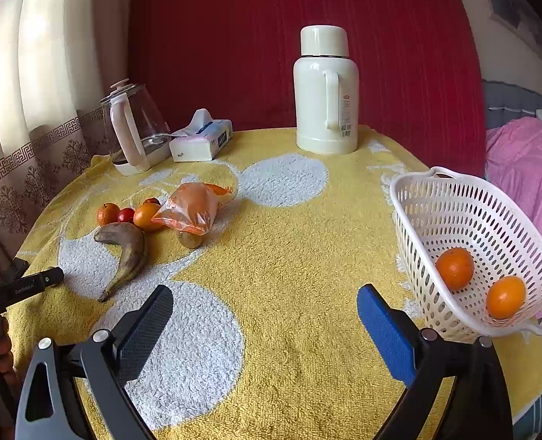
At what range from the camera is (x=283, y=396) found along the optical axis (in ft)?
0.385

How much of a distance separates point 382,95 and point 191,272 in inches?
36.94

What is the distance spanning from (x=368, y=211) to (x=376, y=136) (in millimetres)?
296

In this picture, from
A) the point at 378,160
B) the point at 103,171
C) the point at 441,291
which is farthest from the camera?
the point at 103,171

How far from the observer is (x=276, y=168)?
0.361 m

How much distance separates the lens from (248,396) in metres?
0.118

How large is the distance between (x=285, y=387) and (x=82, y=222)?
1.284 ft

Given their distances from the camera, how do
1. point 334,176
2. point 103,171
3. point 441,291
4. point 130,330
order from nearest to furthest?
point 130,330
point 441,291
point 334,176
point 103,171

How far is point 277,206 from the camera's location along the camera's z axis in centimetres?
28.4

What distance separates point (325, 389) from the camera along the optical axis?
0.118m

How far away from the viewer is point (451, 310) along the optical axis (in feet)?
0.273

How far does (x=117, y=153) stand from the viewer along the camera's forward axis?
40.6cm

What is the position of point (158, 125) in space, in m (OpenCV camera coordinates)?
(-0.245, -0.210, 0.435)

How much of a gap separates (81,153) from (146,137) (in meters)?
0.459

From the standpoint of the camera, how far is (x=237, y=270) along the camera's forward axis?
209 millimetres

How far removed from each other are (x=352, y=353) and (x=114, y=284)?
227 millimetres

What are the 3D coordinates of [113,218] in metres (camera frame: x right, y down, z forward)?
(-0.221, -0.003, 0.270)

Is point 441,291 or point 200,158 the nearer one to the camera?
point 441,291

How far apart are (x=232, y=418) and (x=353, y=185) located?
0.300 m

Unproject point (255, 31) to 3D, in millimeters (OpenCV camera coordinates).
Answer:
(-53, -772, 707)

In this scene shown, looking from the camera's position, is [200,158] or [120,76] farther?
[120,76]

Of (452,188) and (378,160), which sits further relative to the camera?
(378,160)

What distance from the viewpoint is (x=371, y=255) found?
208mm
